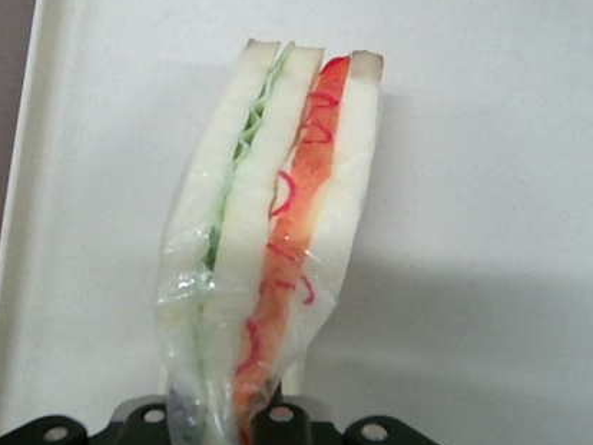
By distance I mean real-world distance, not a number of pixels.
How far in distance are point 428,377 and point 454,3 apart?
0.151 metres

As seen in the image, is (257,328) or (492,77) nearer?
(257,328)

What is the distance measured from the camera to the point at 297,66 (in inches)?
6.56

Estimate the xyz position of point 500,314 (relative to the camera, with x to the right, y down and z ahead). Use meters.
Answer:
(0.083, 0.037, 0.230)

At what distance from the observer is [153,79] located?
8.62 inches

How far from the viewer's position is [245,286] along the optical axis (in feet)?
0.435

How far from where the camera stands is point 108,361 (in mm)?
232

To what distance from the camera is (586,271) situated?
9.00 inches

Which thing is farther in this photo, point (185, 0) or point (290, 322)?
point (185, 0)

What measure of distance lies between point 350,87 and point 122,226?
116 mm

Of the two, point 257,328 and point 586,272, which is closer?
point 257,328

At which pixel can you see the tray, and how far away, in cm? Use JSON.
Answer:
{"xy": [532, 130], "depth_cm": 22.2}

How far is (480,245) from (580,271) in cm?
4.2

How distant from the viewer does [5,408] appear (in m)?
0.233

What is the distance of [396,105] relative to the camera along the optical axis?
0.724 feet

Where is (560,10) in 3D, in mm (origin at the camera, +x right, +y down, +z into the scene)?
(104, -83, 217)

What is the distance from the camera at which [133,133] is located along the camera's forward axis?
22.1cm

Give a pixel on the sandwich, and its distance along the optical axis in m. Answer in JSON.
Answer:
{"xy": [272, 202], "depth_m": 0.142}

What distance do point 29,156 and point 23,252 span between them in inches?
1.56
